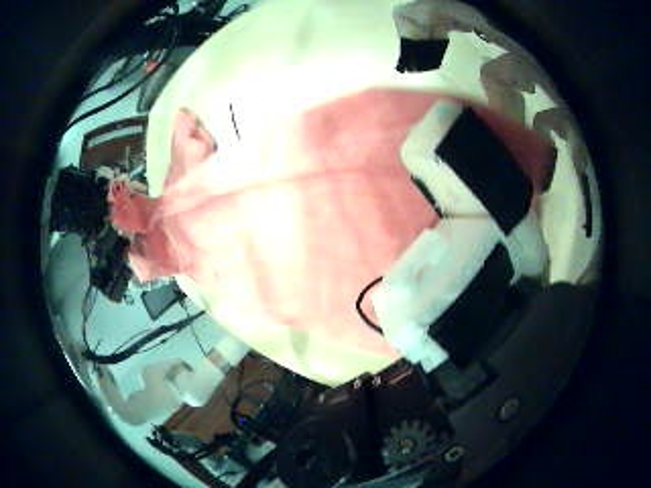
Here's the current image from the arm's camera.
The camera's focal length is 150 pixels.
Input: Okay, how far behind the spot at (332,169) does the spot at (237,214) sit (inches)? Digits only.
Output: 2
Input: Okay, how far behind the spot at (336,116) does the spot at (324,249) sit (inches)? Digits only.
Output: 2
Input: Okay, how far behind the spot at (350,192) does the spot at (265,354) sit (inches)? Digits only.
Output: 9
